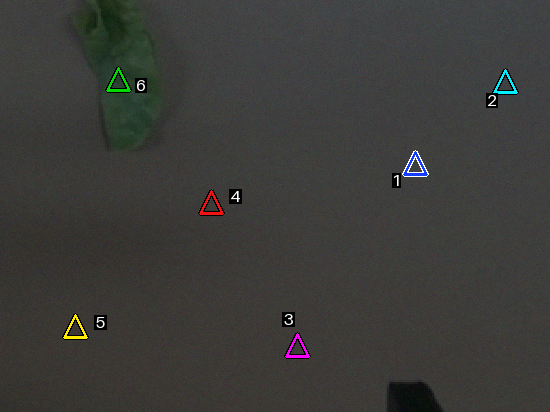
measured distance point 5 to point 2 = 39.8 cm
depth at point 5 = 66.5 cm
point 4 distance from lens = 64.3 cm
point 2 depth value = 62.7 cm
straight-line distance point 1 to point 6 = 24.2 cm
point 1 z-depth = 64.2 cm
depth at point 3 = 67.7 cm
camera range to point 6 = 60.0 cm
